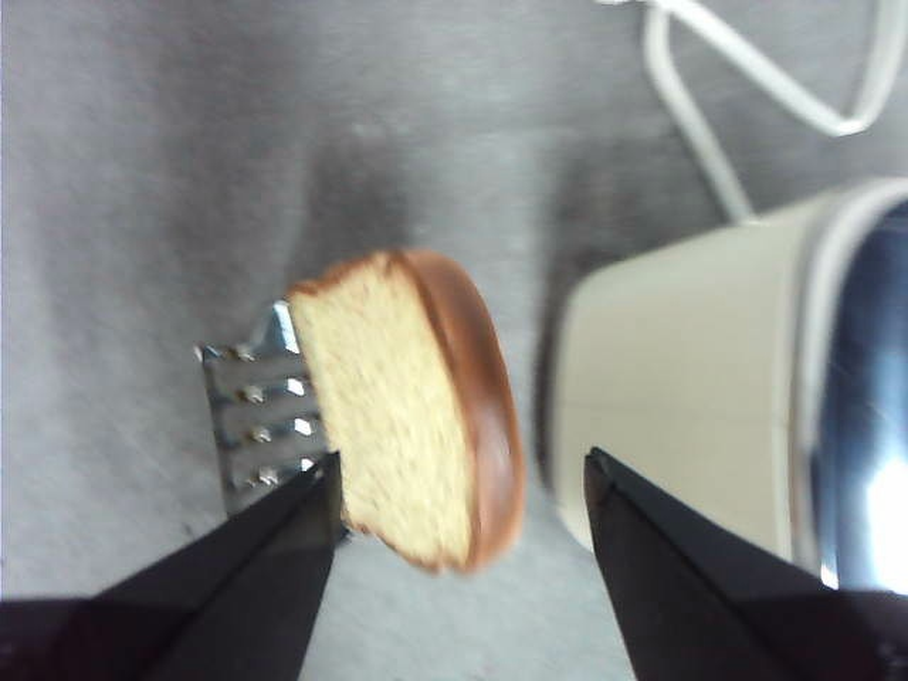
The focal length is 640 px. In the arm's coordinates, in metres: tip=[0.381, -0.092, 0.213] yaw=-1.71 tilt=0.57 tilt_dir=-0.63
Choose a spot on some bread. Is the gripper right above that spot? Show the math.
Bread: pixel (412, 413)
Spot straight below the gripper: (387, 469)
Error right in the image ≈ 0.005 m
Error up in the image ≈ 0.018 m
Image right, in the arm's axes = (cos(yaw), sin(yaw)) = (cos(-1.71), sin(-1.71)) = (-0.139, -0.990)
Image up, in the arm's axes = (-sin(yaw), cos(yaw)) = (0.990, -0.139)
Move = error right * image right + error up * image up = 0.005 * (-0.139, -0.990) + 0.018 * (0.990, -0.139) = (0.017, -0.007) m
Goal = tip + move = (0.381, -0.092) + (0.017, -0.007) = (0.398, -0.099) m
Distance to move = sqrt(0.017^2 + (-0.007)^2) = 0.018 m
Lined up (within 0.02 m)? 0.018 < 0.02, so yes
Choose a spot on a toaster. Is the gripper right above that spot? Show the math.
Toaster: pixel (711, 413)
Spot straight below the gripper: (387, 469)
Error right in the image ≈ 0.097 m
Error up in the image ≈ 0.018 m
Image right, in the arm's axes = (cos(yaw), sin(yaw)) = (cos(-1.71), sin(-1.71)) = (-0.139, -0.990)
Image up, in the arm's axes = (-sin(yaw), cos(yaw)) = (0.990, -0.139)
Move = error right * image right + error up * image up = 0.097 * (-0.139, -0.990) + 0.018 * (0.990, -0.139) = (0.004, -0.099) m
Goal = tip + move = (0.381, -0.092) + (0.004, -0.099) = (0.385, -0.191) m
Distance to move = sqrt(0.004^2 + (-0.099)^2) = 0.099 m
Lined up (within 0.02 m)? 0.099 >= 0.02, so no
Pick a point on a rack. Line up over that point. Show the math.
Rack: pixel (257, 419)
Spot straight below the gripper: (387, 469)
Error right in the image ≈ -0.042 m
Error up in the image ≈ 0.018 m
Image right, in the arm's axes = (cos(yaw), sin(yaw)) = (cos(-1.71), sin(-1.71)) = (-0.139, -0.990)
Image up, in the arm's axes = (-sin(yaw), cos(yaw)) = (0.990, -0.139)
Move = error right * image right + error up * image up = -0.042 * (-0.139, -0.990) + 0.018 * (0.990, -0.139) = (0.024, 0.039) m
Goal = tip + move = (0.381, -0.092) + (0.024, 0.039) = (0.405, -0.053) m
Distance to move = sqrt(0.024^2 + 0.039^2) = 0.046 m
Lined up before the move (within 0.02 m)? 0.046 >= 0.02, so no
